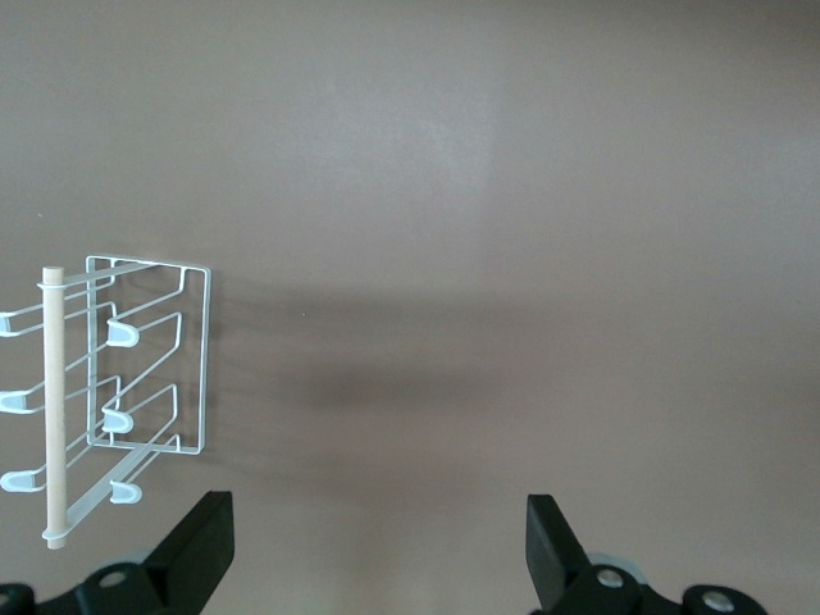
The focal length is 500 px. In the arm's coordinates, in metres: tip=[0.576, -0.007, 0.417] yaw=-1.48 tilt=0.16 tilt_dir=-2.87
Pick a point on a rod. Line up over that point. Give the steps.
Rod: at (53, 287)
Spot straight below the gripper: (394, 279)
Offset right in the picture ~ -0.261 m
Offset up in the picture ~ 0.034 m
Picture right, in the arm's axes = (cos(yaw), sin(yaw)) = (cos(-1.48), sin(-1.48)) = (0.091, -0.996)
Picture up, in the arm's axes = (-sin(yaw), cos(yaw)) = (0.996, 0.091)
Move = offset right * picture right + offset up * picture up = -0.261 * (0.091, -0.996) + 0.034 * (0.996, 0.091) = (0.010, 0.263) m
Target = tip + move = (0.576, -0.007) + (0.010, 0.263) = (0.586, 0.256) m
Length of the move = sqrt(0.010**2 + 0.263**2) = 0.263 m
Lined up already (within 0.02 m)? 0.263 >= 0.02, so no
